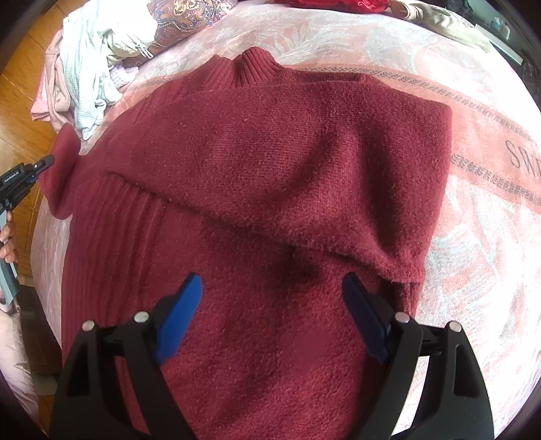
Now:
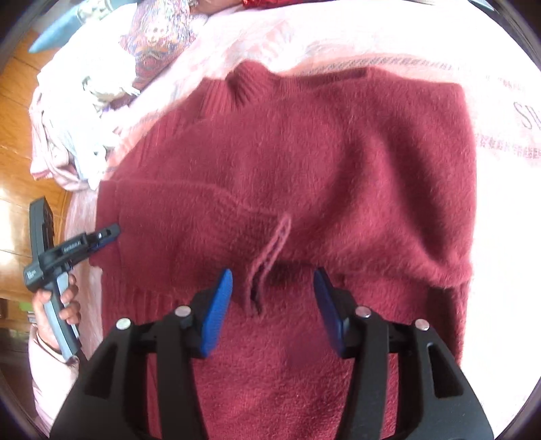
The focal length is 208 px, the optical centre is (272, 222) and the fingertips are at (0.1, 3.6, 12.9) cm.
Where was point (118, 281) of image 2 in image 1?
[85, 227]
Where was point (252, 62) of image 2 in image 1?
[261, 49]
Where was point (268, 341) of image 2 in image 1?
[211, 304]
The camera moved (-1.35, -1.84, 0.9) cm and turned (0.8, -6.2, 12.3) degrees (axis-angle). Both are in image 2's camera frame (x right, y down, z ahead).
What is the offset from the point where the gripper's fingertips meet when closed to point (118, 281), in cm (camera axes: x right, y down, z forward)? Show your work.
In image 1: (85, 227)
Lens distortion: too large to triangulate
Depth ≈ 21.5 cm
Right of the camera ≈ -20.9 cm
Down from the camera ≈ 8.0 cm
From the fingertips = (right, down, depth) - fingertips = (-20.9, 8.0, 21.5) - (0.1, 3.6, 12.9) = (-21.0, 4.4, 8.6) cm
If I closed now, would that point be between the fingertips? no
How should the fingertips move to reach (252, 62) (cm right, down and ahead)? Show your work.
In image 1: (261, 49)
Lens distortion: too large to triangulate
Depth ≈ 17.3 cm
Right of the camera ≈ -2.2 cm
Down from the camera ≈ -17.2 cm
From the fingertips = (right, down, depth) - fingertips = (-2.2, -17.2, 17.3) - (0.1, 3.6, 12.9) = (-2.3, -20.8, 4.4) cm
If I closed now, would that point be between the fingertips? no
